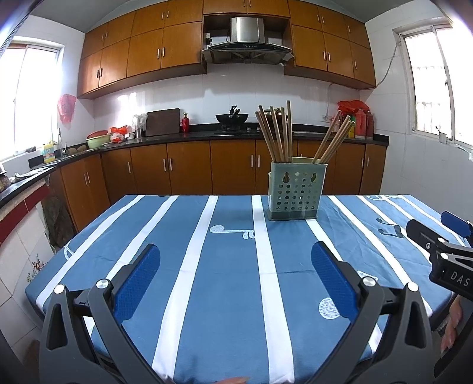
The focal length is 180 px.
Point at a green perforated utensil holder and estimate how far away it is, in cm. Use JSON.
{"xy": [296, 183], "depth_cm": 39.2}
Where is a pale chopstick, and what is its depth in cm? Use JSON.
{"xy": [258, 115], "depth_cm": 31.4}
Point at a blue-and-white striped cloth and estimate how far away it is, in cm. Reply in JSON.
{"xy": [237, 300], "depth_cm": 21.9}
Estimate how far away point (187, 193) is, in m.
1.593
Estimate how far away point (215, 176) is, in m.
1.548
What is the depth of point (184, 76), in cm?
170.5
